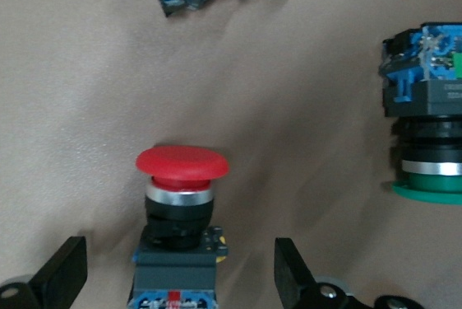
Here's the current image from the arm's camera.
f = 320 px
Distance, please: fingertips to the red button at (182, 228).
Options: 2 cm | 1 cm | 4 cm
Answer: 4 cm
